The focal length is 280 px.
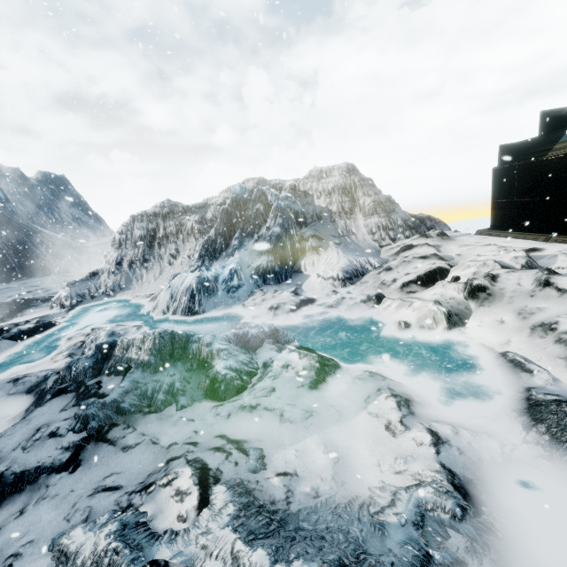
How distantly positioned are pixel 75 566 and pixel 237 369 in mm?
3374

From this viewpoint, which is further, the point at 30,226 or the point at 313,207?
the point at 30,226

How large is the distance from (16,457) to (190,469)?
9.85 feet

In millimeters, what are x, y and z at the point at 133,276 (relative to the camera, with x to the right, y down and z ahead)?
(-9245, -409, 17453)

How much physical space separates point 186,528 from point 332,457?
1.93m

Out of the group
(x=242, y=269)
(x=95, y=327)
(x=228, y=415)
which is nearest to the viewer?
(x=228, y=415)

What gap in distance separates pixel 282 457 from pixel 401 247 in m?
11.0

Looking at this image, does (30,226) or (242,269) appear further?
(30,226)

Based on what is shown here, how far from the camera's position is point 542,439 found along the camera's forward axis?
145 inches

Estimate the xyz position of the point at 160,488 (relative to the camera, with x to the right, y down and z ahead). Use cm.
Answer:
(-152, 255, 352)

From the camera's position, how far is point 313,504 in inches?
129

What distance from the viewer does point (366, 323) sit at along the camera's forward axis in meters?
8.31

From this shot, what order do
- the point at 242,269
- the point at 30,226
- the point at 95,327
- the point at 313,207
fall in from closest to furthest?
the point at 95,327 < the point at 242,269 < the point at 313,207 < the point at 30,226

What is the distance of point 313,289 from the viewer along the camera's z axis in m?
11.8

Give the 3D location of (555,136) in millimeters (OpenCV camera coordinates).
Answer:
(10360, -5576, 10781)

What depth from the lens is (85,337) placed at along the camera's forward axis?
9.73 m

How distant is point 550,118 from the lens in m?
12.4

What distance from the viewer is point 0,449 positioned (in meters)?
4.71

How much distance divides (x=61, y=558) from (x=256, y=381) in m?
3.43

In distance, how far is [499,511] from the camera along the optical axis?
308 centimetres

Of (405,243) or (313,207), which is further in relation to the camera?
(313,207)

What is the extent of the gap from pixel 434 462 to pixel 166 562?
3.12m

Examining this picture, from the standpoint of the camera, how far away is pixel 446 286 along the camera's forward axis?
25.9 ft
